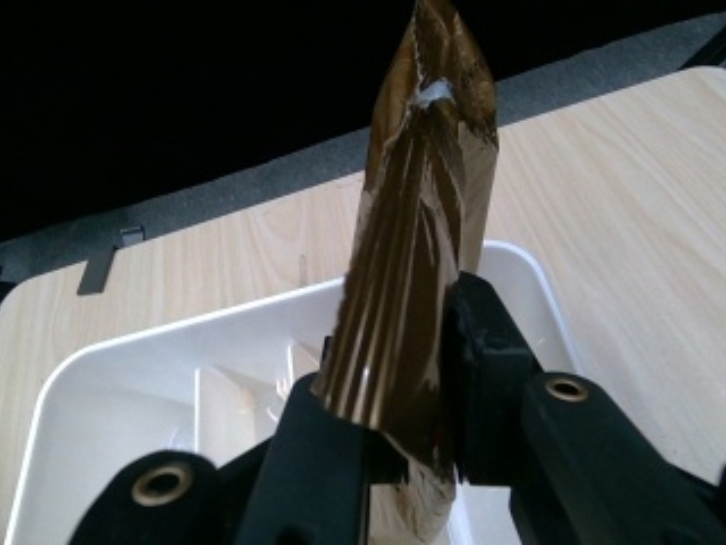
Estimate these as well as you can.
Estimate the distance from the camera to point column 76, row 491. Report lengths in inches.
Answer:
Approx. 9 inches.
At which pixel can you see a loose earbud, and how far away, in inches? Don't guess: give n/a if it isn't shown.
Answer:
n/a
Give an estimate of the distance between point column 541, row 73 and point column 699, row 266. Report lengths in inches.
Answer:
Approx. 41 inches.
Can you see the white tray?
Answer:
Yes.
Find a brown pouch and give the pixel. Don't guess: give n/a if it isn't shown.
Answer:
column 416, row 248
